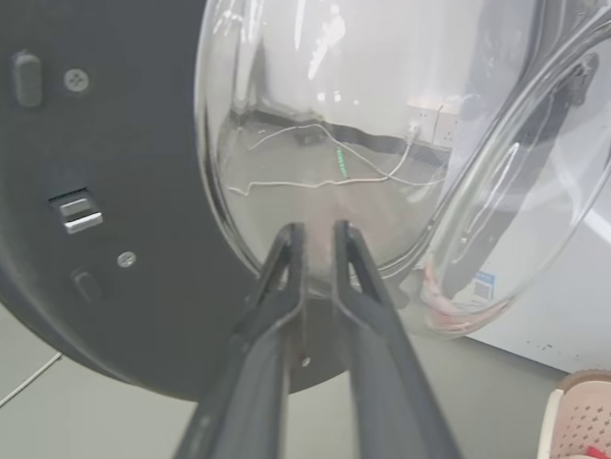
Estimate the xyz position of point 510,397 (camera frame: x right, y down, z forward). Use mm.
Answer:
(291, 240, 643)

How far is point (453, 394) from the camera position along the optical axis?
653 millimetres

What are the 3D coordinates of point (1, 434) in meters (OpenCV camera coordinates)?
(-0.416, 0.280, 0.642)

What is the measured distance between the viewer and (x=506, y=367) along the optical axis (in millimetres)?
683

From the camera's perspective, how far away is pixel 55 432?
641 mm

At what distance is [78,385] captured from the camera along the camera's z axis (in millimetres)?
701

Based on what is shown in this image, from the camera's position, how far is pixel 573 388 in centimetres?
48.8

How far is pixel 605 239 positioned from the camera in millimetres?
509

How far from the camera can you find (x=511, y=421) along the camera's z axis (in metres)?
0.61

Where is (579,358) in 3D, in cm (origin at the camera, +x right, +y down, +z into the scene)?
(38.0, 17.9, 61.8)

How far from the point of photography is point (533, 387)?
0.65 m

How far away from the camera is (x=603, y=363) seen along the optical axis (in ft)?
1.98
